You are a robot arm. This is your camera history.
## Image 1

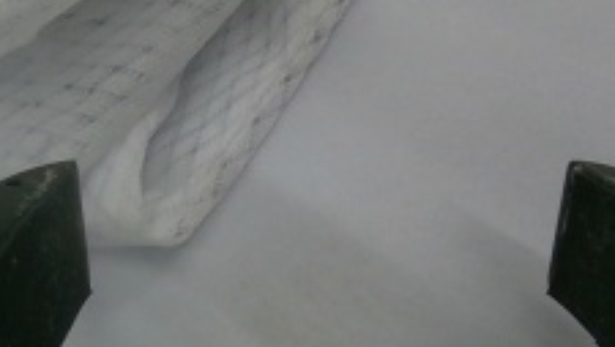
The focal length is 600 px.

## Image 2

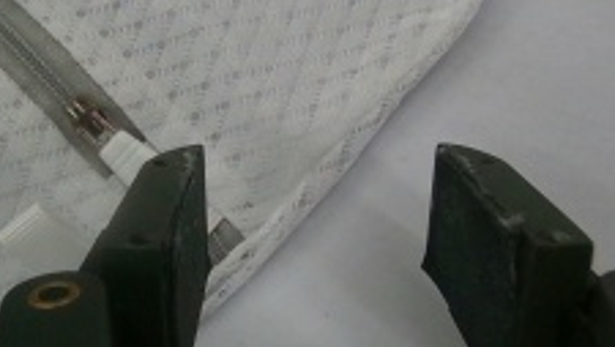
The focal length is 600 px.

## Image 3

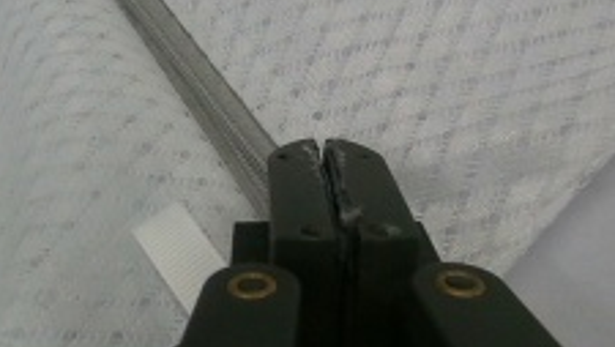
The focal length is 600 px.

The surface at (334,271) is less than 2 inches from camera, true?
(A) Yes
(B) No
(B) No
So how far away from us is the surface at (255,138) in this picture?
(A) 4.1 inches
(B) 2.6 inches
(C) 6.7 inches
(A) 4.1 inches
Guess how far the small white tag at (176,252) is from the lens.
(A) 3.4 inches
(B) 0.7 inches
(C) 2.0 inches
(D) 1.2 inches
(A) 3.4 inches
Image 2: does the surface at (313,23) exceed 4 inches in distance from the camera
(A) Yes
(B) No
(A) Yes
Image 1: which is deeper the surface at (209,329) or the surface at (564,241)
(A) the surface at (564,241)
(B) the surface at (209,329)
(B) the surface at (209,329)
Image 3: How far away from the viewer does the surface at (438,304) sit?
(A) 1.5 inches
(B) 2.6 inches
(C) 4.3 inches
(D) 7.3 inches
(B) 2.6 inches
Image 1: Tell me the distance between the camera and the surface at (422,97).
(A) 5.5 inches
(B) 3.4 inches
(A) 5.5 inches
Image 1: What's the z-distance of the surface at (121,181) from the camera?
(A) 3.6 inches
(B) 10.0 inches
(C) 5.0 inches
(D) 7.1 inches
(C) 5.0 inches
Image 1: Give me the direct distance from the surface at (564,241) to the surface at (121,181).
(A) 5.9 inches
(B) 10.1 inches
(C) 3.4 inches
(C) 3.4 inches
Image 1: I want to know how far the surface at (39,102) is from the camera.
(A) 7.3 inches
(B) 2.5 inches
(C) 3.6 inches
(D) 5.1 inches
(D) 5.1 inches
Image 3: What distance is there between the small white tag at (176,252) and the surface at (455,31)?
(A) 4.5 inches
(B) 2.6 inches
(B) 2.6 inches
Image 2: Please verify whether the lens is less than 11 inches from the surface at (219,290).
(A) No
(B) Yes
(B) Yes
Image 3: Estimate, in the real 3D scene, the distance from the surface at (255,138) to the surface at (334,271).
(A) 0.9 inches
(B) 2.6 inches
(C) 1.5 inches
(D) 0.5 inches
(C) 1.5 inches
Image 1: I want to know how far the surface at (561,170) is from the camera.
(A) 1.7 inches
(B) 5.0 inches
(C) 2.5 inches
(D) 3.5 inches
(B) 5.0 inches
